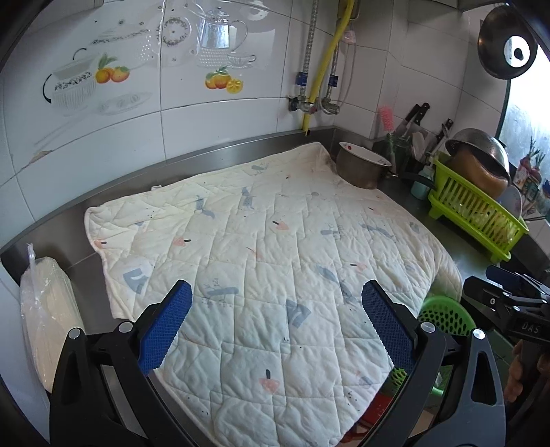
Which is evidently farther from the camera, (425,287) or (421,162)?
(421,162)

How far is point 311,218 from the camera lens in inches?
18.50

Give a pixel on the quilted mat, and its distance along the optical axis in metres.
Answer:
(275, 248), 0.392 metres

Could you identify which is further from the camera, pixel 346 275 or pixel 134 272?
pixel 346 275

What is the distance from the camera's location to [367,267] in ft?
1.228

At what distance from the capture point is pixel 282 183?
579 mm

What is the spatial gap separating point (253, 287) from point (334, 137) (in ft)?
2.258

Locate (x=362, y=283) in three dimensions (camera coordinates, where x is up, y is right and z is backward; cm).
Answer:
(-10.9, 15.1, -34.3)

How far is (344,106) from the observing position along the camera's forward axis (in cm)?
69.9

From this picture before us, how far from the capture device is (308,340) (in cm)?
26.0

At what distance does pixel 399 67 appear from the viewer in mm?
587

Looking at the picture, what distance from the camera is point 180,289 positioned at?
0.100 metres

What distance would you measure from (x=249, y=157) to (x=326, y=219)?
0.826ft

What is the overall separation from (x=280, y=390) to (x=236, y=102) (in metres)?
0.551

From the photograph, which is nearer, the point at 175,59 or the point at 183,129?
the point at 175,59

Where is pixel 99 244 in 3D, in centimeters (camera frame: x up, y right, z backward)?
(-4.3, -34.0, -30.0)

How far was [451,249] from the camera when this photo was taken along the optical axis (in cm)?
45.1

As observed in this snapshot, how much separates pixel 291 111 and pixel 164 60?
0.407m
